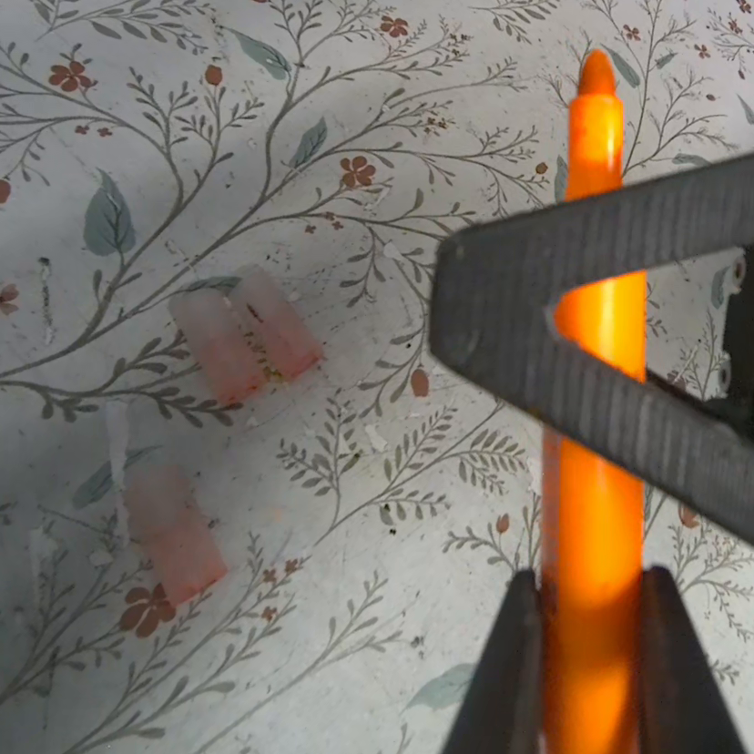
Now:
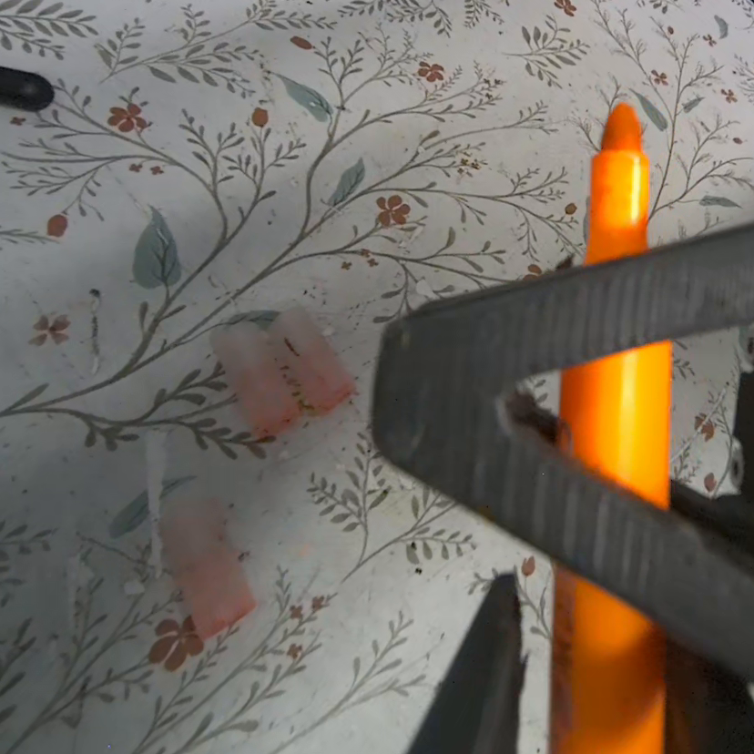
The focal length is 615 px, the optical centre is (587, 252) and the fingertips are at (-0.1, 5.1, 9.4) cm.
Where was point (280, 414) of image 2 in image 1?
[245, 381]
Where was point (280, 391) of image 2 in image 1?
[245, 357]
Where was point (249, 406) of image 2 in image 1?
[214, 374]
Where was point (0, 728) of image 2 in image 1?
out of view
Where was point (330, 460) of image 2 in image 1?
[299, 425]
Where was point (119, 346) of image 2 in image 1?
[73, 316]
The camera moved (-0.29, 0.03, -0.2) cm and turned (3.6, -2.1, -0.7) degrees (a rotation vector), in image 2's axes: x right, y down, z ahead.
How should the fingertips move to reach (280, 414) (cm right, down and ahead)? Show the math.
In image 1: (245, 381)
Lens distortion: small, but non-square pixels can throw off triangulation
Depth by eye ≈ 21.4 cm
Right of the camera ≈ -10.7 cm
Down from the camera ≈ 5.3 cm
From the fingertips = (right, down, depth) - fingertips = (-10.7, 5.3, 21.4) - (-0.1, 5.1, 9.4) = (-10.6, 0.2, 12.0) cm
Between the fingers? no
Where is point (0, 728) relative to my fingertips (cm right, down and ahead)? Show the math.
In image 1: out of view, so can't triangulate
Depth by eye ≈ 15.7 cm
Right of the camera ≈ -15.1 cm
Down from the camera ≈ 11.4 cm
From the fingertips = (right, down, depth) - fingertips = (-15.1, 11.4, 15.7) - (-0.1, 5.1, 9.4) = (-15.0, 6.3, 6.3) cm
Between the fingers? no
